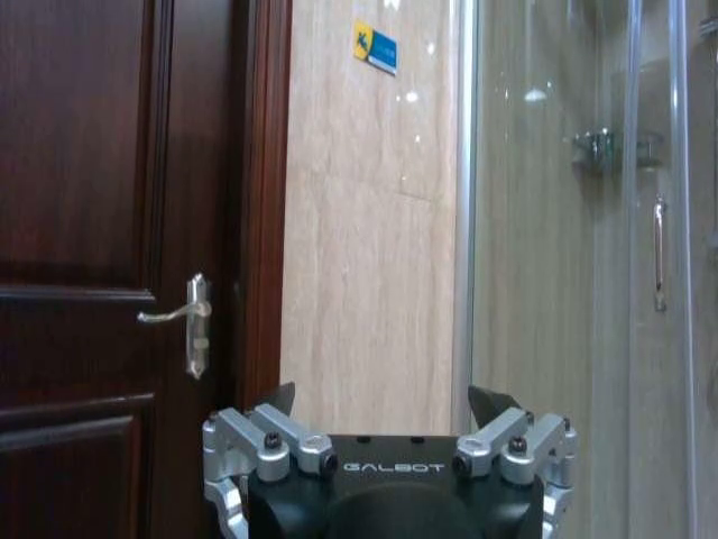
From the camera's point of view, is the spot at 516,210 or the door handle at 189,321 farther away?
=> The spot at 516,210
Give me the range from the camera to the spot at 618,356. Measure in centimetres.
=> 67.5 centimetres
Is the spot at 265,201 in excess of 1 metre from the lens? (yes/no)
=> No
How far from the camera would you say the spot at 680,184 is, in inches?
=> 25.7 inches
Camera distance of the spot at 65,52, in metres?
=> 0.571 metres
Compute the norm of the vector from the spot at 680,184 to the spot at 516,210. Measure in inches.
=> 12.1 inches
